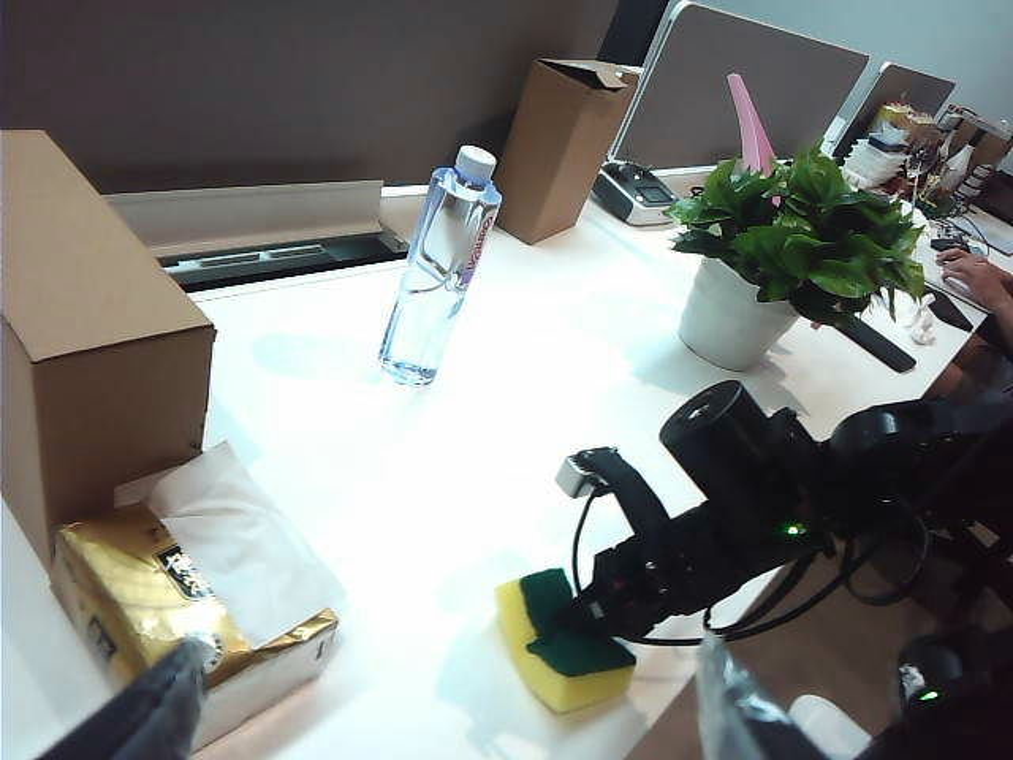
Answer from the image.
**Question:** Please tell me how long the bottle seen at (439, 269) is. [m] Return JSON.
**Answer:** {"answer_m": 0.235}

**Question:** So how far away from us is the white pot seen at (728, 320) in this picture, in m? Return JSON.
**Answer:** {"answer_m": 0.916}

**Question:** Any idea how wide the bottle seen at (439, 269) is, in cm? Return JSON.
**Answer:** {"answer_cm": 6.0}

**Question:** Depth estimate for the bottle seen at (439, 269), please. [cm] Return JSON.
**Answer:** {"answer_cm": 63.2}

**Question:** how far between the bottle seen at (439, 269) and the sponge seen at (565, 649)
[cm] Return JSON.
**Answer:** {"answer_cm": 33.1}

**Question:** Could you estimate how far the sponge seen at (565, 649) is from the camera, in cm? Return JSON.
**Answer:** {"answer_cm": 49.0}

